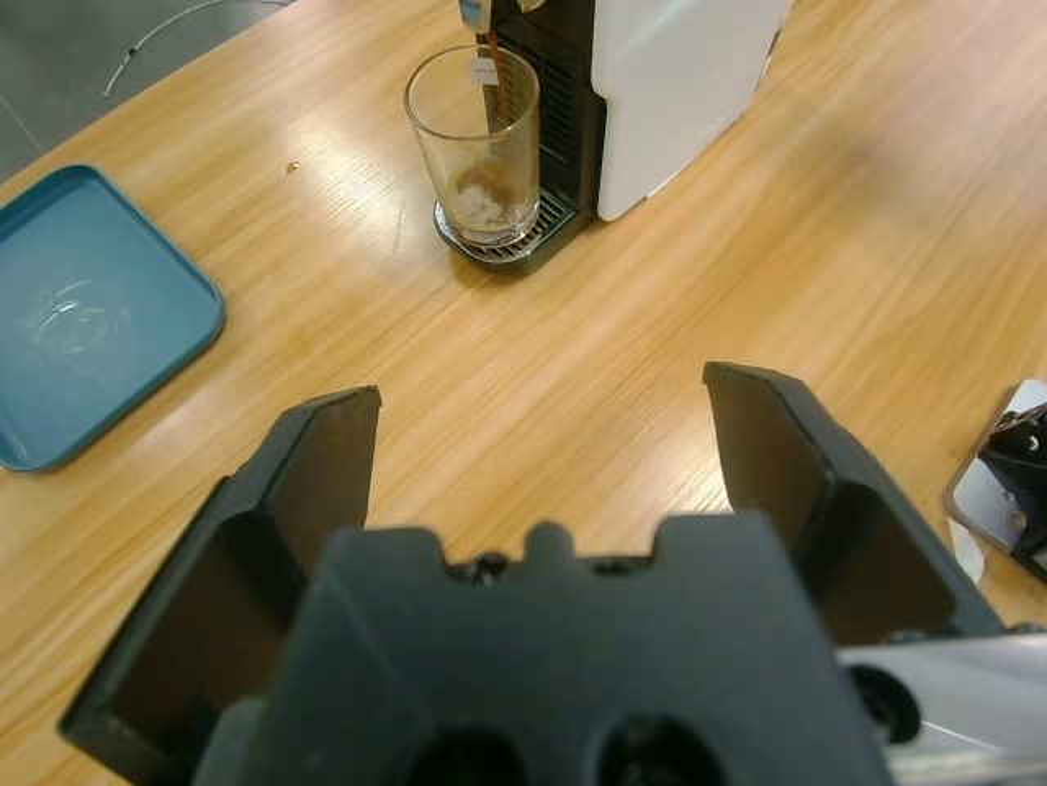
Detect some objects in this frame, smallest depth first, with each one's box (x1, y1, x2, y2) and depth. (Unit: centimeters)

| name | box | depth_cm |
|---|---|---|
| coffee machine | [435, 0, 790, 273] | 26.3 |
| clear drinking glass | [404, 44, 540, 246] | 29.5 |
| blue tray | [0, 165, 224, 470] | 34.2 |

